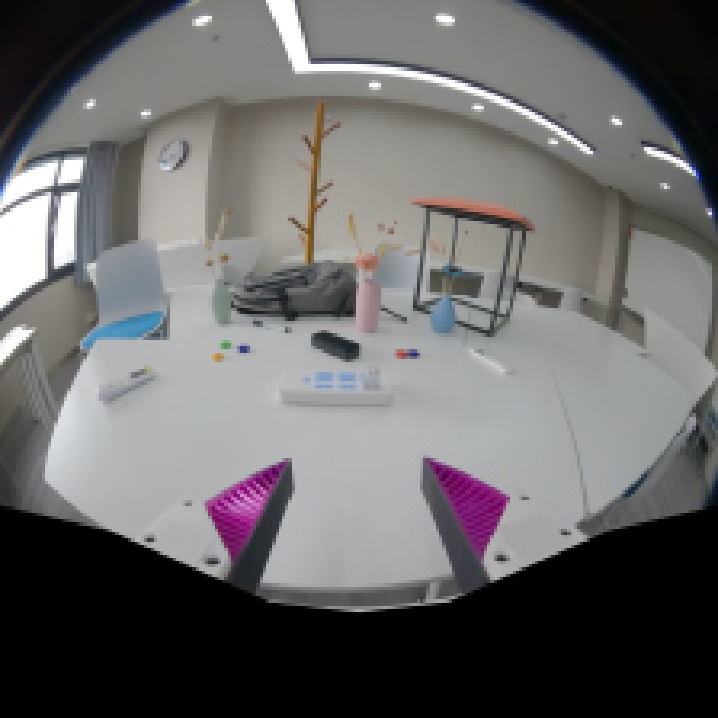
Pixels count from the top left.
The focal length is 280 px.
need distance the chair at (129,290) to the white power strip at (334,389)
126.7 cm.

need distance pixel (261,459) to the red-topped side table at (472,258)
317.0 cm.

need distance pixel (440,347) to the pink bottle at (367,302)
25.8 cm.

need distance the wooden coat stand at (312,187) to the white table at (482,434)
140.4 cm.

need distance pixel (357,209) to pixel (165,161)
229.2 cm.

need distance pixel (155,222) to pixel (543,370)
346.2 cm.

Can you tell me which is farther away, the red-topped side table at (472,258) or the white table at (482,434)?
The red-topped side table.

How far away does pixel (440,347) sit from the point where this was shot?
81.4 cm.

